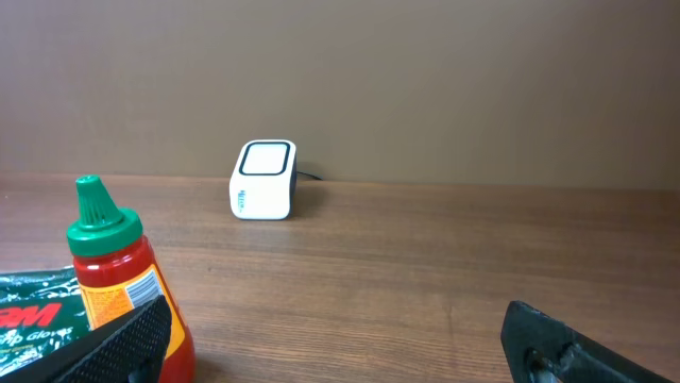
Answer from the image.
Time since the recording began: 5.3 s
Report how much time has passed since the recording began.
5.3 s
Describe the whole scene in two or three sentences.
A brown wood-grain tabletop stretches back to a plain tan wall, with a small white box-shaped device near the back. At the left are a red squeeze bottle with a green cap and a dark green package with red lettering. Two black gripper fingers reach in from the lower corners.
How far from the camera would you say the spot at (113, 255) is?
Roughly 20.8 cm.
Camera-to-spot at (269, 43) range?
Roughly 55.5 cm.
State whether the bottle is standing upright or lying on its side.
Standing upright
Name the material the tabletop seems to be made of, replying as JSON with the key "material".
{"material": "wood"}
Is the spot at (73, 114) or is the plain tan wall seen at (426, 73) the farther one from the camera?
The spot at (73, 114).
